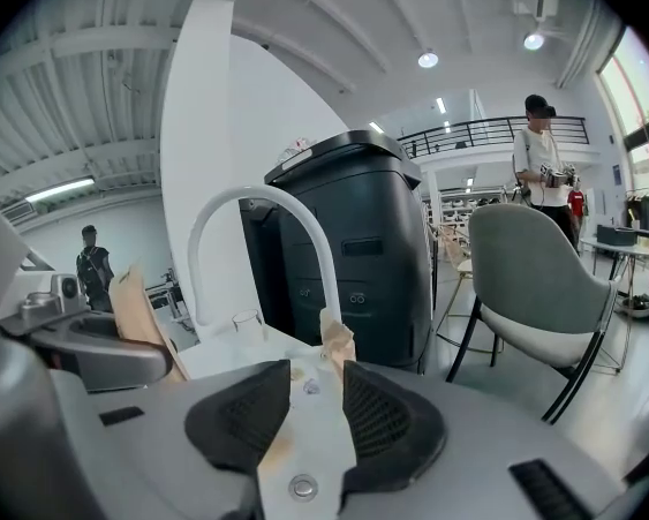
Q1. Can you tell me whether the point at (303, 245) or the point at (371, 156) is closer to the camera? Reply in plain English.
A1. Measured from the camera, the closer of the point at (303, 245) and the point at (371, 156) is the point at (371, 156).

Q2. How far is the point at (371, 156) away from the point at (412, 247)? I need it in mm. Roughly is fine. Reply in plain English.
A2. The point at (371, 156) and the point at (412, 247) sit about 284 mm from each other.

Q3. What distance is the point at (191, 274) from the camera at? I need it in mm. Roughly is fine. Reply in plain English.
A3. The point at (191, 274) lies at roughly 212 mm from the camera.

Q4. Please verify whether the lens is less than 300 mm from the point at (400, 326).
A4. no

